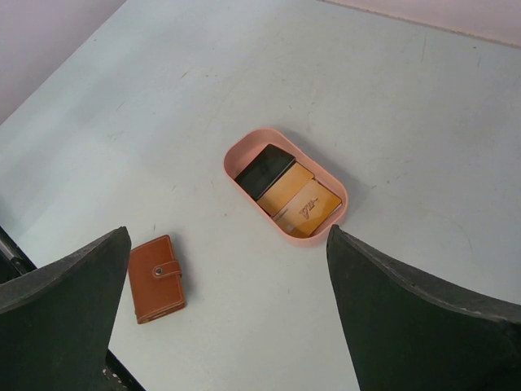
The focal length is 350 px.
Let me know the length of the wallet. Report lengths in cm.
~10.7 cm
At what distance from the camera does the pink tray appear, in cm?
~54.3 cm
